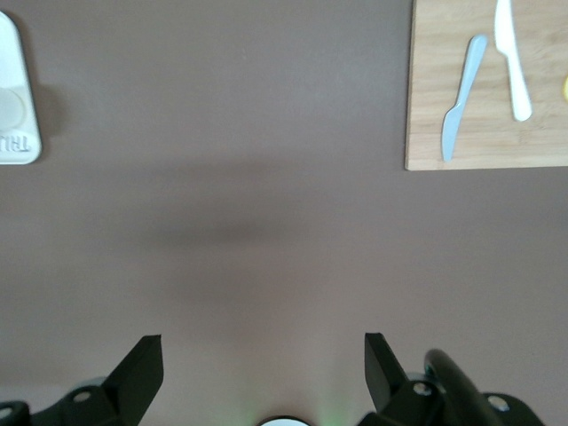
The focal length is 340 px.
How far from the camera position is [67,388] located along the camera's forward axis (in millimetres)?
668

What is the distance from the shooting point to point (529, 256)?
0.561 meters

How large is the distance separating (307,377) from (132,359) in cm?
58.3

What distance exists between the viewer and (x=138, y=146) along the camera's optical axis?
537 mm

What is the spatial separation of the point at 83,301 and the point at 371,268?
0.514 metres

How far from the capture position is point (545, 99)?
0.487 m

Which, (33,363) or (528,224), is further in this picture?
(33,363)

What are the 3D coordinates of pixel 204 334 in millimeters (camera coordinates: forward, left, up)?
(624, 149, -218)

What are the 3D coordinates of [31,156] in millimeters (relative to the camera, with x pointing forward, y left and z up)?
(541, 405, 92)

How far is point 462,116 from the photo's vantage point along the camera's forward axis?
0.498 m

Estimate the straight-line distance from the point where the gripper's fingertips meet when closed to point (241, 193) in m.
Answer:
0.403

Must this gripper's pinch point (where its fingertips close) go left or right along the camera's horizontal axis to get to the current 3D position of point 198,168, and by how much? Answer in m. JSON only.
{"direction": "left", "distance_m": 0.128}

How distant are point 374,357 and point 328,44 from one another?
46.5 centimetres

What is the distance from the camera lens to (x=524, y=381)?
2.055ft

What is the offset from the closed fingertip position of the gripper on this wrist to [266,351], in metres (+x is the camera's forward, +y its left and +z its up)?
(0.465, 0.025, -0.193)

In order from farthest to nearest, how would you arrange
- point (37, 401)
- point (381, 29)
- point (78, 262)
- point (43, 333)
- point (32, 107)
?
point (37, 401)
point (43, 333)
point (78, 262)
point (32, 107)
point (381, 29)

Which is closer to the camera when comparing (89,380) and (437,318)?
(437,318)

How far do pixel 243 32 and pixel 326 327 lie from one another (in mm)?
496

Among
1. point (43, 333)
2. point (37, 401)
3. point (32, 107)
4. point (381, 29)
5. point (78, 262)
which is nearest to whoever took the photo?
point (381, 29)

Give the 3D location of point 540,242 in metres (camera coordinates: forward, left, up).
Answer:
(0.554, -0.413, -0.046)

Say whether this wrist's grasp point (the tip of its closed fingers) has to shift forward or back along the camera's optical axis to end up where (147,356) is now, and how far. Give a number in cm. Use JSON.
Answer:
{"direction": "back", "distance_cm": 3.1}

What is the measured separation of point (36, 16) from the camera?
49.1cm

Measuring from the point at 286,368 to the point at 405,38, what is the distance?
0.583 m

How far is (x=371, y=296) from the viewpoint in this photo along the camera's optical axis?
0.592 meters

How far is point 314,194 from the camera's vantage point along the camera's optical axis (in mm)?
547

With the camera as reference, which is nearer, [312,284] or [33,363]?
[312,284]

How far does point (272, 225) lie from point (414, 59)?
324mm
